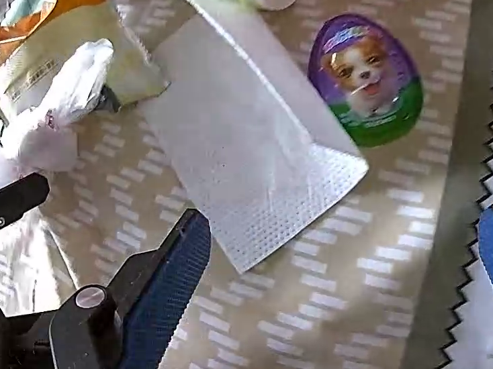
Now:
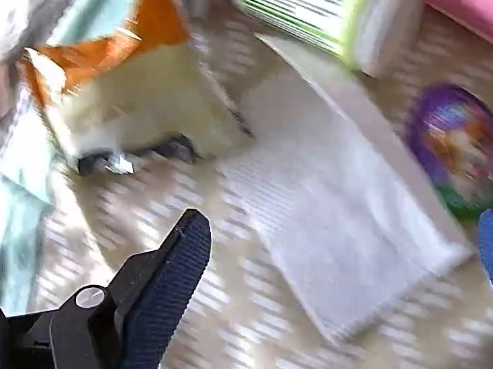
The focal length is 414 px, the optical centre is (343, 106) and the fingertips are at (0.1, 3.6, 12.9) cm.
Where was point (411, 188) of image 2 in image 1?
[311, 113]
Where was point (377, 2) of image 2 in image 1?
out of view
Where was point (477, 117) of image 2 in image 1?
[372, 37]
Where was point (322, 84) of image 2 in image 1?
[222, 21]
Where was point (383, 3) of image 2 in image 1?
out of view
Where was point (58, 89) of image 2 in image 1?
out of view
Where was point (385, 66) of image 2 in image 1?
out of view
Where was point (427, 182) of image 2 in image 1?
[324, 104]
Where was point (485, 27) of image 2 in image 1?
out of view
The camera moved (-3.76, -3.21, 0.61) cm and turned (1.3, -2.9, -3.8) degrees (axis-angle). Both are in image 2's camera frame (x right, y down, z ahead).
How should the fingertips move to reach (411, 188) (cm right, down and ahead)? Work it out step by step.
Same point in image 1: (311, 113)
Lens distortion: small
Corrected for the turn = (311, 113) rotated by (-1.3, 2.9, 3.8) degrees = (331, 121)
Disparity in x = 331 − 411 = -80 px
Pixels from centre = 331 − 343 = -12 px
Depth = (focal length × move right − pixels from centre × move ahead) / disparity = (414 × (-3.76) − (-12) × 0.61) / (-80) = (-1556.64 − (-7.32)) / (-80) = -1549.32 / (-80) = 19.4 cm
Right of the camera ≈ 3.3 cm
Down from the camera ≈ 4.0 cm
Offset = (right, down, depth) − fingertips = (3.3, 4.0, 19.4) − (0.1, 3.6, 12.9) = (3.2, 0.4, 6.5) cm
Is that point where the fingertips would close? no
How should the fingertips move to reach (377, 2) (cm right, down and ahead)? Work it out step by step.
Same point in image 1: out of view, so can't triangulate
Depth by eye ≈ 17.6 cm
Right of the camera = (x − centre x) × depth / focal length = (377 − 343) × 17.6 / 414 = 1.4 cm
Down from the camera = (y − centre y) × depth / focal length = (2 − 106) × 17.6 / 414 = -4.4 cm
Offset = (right, down, depth) − fingertips = (1.4, -4.4, 17.6) − (0.1, 3.6, 12.9) = (1.3, -8.0, 4.7) cm
Is that point where the fingertips would close? no
